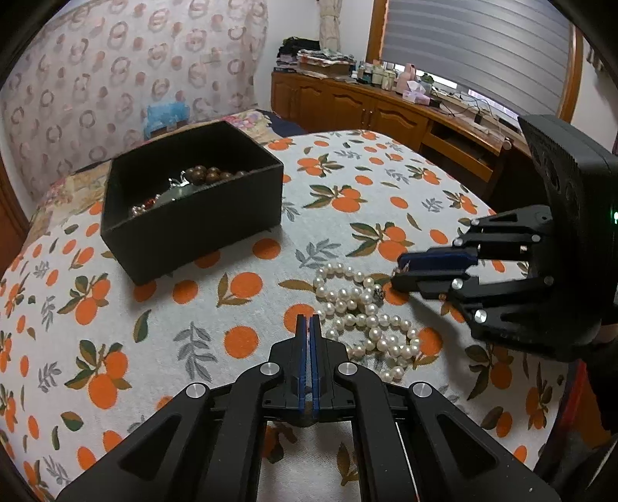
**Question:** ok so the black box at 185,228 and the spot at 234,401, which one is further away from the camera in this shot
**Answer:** The black box at 185,228.

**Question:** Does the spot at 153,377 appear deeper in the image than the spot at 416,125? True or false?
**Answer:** False.

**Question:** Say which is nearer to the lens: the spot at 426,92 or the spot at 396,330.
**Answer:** The spot at 396,330.

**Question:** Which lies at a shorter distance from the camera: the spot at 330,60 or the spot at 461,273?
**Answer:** The spot at 461,273.

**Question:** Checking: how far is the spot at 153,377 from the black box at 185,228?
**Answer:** Approx. 9.6 cm.

